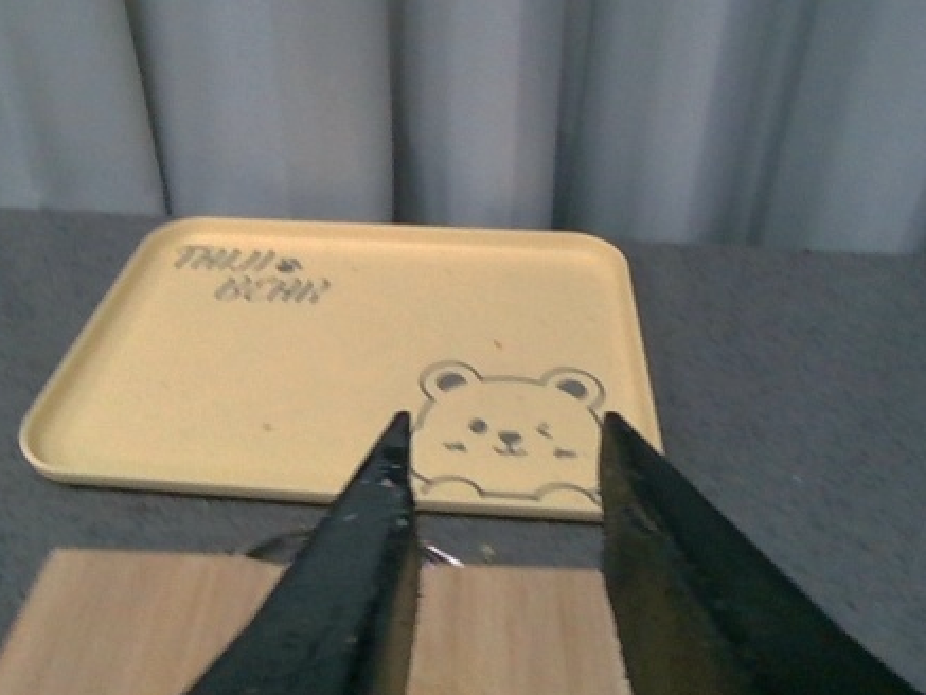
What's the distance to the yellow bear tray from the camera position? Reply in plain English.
Its depth is about 48.3 centimetres.
